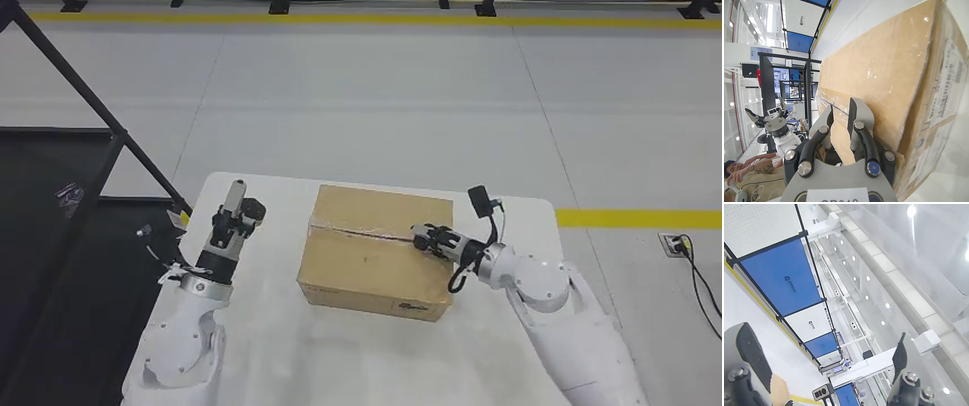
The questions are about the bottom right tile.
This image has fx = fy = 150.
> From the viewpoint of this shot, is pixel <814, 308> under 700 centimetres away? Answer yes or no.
Yes
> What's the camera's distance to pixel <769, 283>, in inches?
Around 98 inches.
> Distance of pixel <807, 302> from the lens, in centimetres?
Somewhere near 315 centimetres.
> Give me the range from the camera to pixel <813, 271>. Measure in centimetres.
Close to 272 centimetres.
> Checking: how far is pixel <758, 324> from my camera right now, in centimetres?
That's 219 centimetres.
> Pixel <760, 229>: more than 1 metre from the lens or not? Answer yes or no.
Yes
